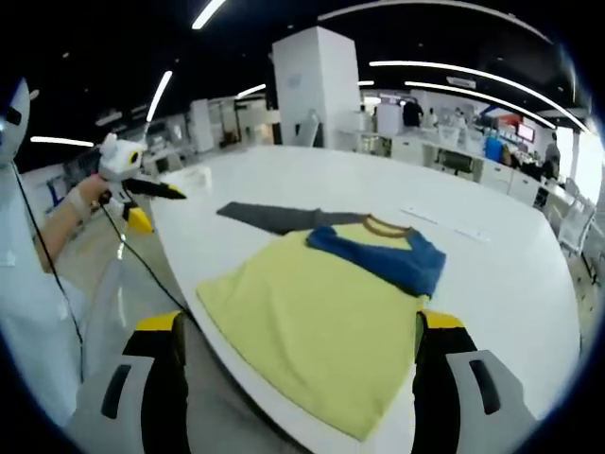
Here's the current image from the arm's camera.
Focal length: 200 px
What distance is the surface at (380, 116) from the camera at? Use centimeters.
212.0 cm.
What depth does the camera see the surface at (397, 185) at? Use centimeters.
70.7 cm.
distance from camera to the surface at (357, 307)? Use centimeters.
29.2 cm.
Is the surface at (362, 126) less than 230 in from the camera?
Yes.
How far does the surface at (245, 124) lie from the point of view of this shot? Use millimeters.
5699 mm.
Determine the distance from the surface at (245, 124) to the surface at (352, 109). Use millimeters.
4103 mm.
